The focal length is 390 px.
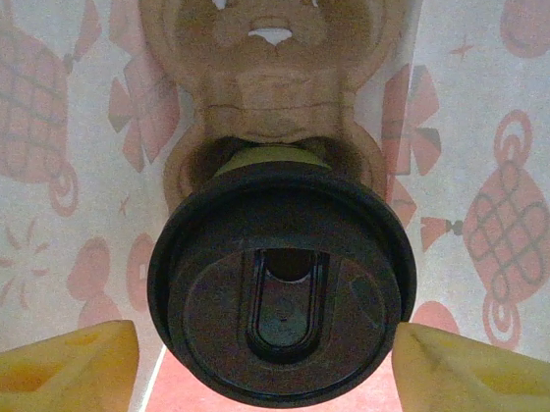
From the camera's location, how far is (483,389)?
0.209ft

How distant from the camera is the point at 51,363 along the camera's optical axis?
70 mm

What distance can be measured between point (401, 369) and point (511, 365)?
2.5cm

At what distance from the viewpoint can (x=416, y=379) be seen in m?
0.083

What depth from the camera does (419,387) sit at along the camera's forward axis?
0.081 metres

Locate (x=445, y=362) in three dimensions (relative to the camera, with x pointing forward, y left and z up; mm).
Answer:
(72, -32, -29)

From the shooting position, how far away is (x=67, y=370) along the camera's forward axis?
0.066m

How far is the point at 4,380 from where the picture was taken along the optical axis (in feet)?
0.221

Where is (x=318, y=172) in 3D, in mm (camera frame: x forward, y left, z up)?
(106, -12, 9)

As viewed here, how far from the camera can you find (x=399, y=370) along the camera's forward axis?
9.3 centimetres

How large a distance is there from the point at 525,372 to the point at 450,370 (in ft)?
0.047

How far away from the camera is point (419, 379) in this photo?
81 mm

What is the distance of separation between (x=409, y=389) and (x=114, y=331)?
66mm

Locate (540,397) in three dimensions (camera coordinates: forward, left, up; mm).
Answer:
(62, -42, -30)

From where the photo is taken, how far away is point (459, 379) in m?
0.067
